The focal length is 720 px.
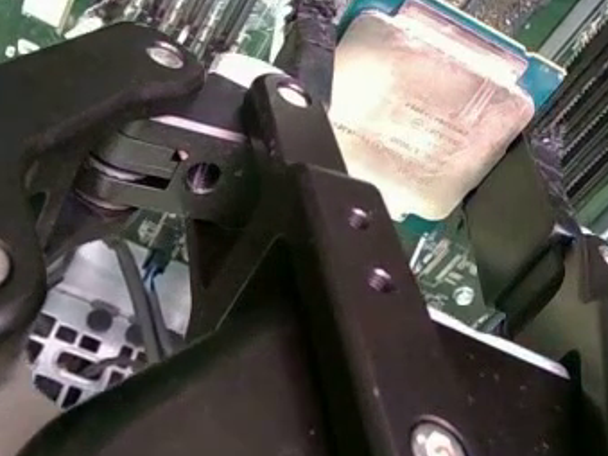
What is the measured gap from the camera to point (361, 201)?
89mm

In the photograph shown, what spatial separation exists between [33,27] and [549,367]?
18.1 cm

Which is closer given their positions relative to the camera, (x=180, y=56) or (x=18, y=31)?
(x=180, y=56)

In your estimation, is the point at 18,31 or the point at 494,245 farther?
the point at 18,31

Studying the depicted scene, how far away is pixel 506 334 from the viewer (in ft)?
0.408

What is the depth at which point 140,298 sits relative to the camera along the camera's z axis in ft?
0.786

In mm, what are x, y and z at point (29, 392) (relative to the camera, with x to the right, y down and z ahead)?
(-25, 15, 68)

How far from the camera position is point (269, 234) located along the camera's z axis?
91 millimetres

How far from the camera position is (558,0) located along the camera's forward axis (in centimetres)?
18.8

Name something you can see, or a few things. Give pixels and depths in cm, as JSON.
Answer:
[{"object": "cpu", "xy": [416, 99], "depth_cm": 14.0}]

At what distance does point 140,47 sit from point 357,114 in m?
0.053

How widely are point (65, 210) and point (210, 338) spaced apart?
0.037m

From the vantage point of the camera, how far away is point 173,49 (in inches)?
4.24

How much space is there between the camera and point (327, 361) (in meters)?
0.072

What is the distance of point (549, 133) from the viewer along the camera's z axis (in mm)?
149

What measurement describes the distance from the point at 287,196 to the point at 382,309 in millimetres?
22

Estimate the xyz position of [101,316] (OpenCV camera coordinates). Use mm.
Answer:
(-85, 37, 313)

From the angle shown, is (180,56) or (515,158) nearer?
(180,56)
